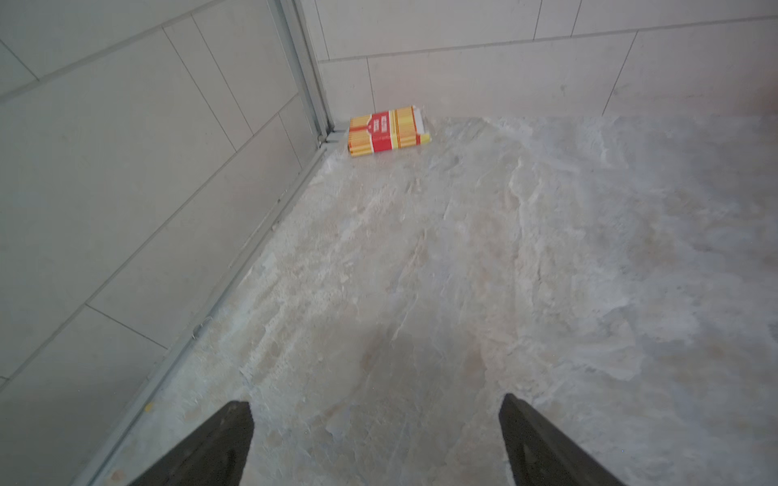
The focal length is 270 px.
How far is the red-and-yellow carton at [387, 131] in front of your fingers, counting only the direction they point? The red-and-yellow carton at [387, 131] is 32 cm ahead.
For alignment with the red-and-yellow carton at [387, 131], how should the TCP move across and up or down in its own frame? Move the gripper 1 cm to the right and 6 cm up.
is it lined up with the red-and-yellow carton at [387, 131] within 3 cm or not No.
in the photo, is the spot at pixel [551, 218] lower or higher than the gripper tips In the photo, the spot at pixel [551, 218] appears higher than the gripper tips.
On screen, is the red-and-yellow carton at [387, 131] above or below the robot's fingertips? The red-and-yellow carton at [387, 131] appears above the robot's fingertips in the image.
